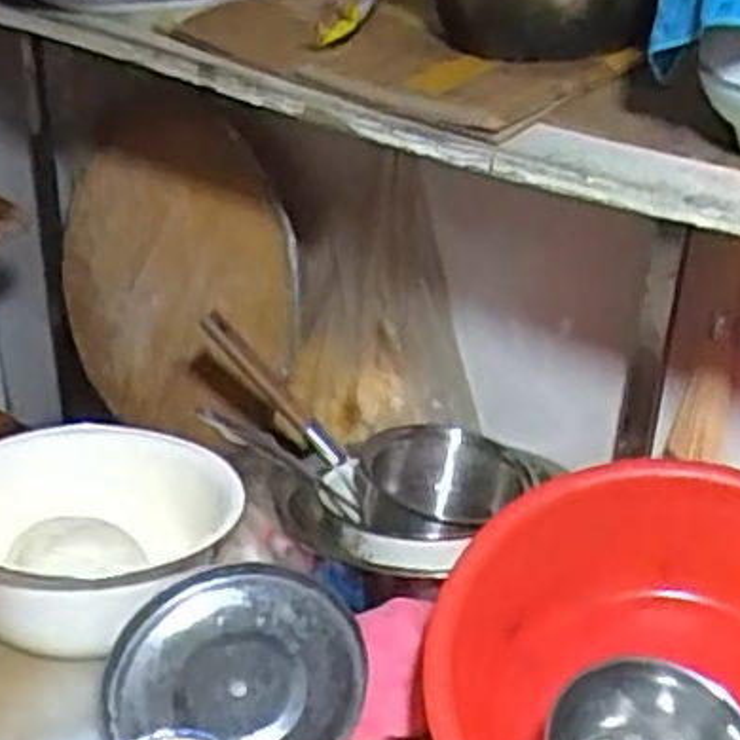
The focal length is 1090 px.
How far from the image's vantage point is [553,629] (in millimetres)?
881

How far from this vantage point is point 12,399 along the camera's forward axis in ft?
6.484

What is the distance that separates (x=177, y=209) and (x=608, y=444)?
1.930 ft

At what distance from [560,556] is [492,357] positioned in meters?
0.300

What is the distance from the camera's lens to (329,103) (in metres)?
0.865

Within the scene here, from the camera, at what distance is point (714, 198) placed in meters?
0.672

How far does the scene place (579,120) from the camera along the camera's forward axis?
80.2 centimetres

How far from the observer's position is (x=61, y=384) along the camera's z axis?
184.6cm

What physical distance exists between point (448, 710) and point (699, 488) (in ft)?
0.885

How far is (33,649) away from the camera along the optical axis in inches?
37.27

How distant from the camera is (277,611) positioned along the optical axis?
925 mm

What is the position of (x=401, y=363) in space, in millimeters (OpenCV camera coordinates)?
(35, -7, 1203)

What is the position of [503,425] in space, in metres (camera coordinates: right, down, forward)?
(0.140, 0.058, 1.131)

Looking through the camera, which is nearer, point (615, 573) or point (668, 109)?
point (668, 109)

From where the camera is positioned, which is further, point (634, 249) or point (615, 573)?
point (634, 249)

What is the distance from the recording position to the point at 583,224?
3.241 ft

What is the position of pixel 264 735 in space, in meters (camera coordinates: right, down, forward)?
(-0.082, 0.287, 0.863)

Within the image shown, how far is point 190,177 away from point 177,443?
35.7 cm

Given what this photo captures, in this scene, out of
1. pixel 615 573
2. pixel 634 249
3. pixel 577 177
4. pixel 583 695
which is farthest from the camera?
pixel 634 249

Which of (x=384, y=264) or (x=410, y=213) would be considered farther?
(x=384, y=264)

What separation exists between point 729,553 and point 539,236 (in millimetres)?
351

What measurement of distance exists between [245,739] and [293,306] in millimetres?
547

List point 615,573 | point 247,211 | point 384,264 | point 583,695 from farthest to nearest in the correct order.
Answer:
point 247,211 > point 384,264 > point 615,573 > point 583,695
